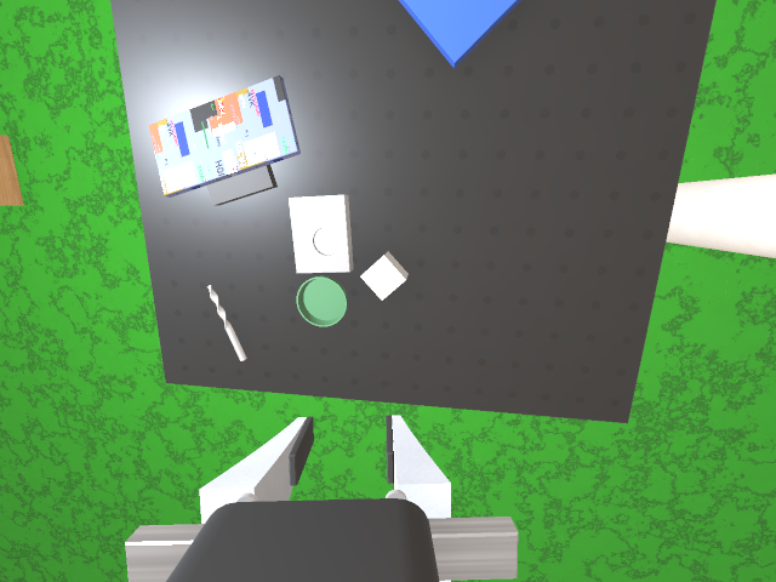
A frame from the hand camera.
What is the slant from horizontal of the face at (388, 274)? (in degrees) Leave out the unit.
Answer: 1
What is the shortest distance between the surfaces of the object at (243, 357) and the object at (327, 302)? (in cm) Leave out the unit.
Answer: 9.7
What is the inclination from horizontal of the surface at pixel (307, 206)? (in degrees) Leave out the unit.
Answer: 0
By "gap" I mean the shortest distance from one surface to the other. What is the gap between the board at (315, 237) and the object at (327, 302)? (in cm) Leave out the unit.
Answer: 0.5
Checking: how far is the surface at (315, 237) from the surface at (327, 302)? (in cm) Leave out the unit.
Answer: 7.7
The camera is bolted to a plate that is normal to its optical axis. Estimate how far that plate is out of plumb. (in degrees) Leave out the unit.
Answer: 75
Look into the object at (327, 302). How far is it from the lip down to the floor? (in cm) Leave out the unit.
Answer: 1.3
